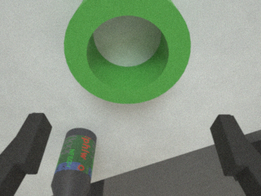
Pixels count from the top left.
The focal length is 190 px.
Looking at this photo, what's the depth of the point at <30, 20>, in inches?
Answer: ~7.8 in
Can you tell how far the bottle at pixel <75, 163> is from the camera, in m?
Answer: ~0.261 m
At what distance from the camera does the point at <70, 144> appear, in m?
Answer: ~0.285 m
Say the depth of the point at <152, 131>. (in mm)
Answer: ~320 mm
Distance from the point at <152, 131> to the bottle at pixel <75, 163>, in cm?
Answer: ~13.3 cm
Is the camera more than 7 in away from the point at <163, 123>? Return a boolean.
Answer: true
